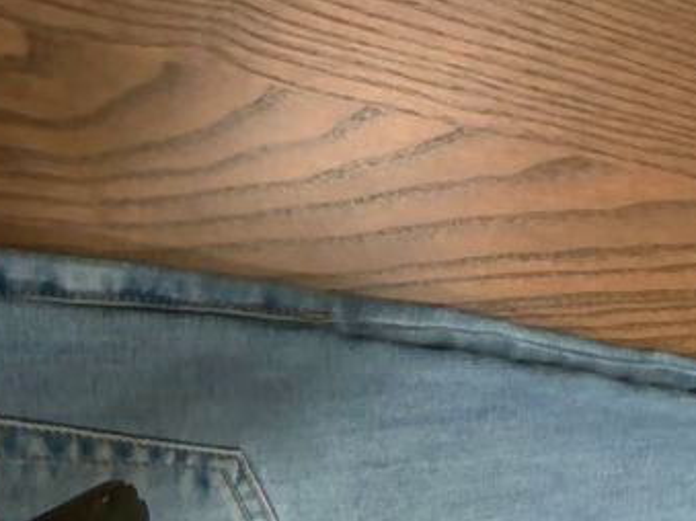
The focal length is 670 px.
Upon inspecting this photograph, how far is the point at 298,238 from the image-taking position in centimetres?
23.1

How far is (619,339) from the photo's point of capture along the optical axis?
26.1 cm

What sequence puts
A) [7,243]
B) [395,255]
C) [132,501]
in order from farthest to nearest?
[395,255] > [7,243] > [132,501]

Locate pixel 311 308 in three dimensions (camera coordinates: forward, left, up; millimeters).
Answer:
(234, 12, -17)

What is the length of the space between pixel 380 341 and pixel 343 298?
0.069 feet

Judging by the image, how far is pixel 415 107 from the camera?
23.1 cm

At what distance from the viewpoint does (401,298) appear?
9.46 inches

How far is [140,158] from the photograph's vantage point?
218 mm

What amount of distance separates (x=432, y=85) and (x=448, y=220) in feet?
0.16

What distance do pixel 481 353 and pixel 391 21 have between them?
123mm

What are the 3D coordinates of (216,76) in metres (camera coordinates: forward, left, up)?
(0.218, 0.039, 0.057)

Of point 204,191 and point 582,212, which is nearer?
point 204,191

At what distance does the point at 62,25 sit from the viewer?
0.685ft

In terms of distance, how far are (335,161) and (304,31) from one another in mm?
42

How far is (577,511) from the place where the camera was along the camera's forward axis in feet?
0.88

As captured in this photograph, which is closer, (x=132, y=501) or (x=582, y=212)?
(x=132, y=501)

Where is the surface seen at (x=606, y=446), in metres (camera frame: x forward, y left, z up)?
(0.267, -0.109, -0.079)

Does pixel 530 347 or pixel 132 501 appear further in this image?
pixel 530 347

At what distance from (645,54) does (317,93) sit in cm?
12.8

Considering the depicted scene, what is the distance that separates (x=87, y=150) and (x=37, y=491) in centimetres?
10.8

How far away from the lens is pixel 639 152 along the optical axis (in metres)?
0.25

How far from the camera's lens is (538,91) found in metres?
0.24

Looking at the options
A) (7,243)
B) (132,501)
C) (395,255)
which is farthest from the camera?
(395,255)
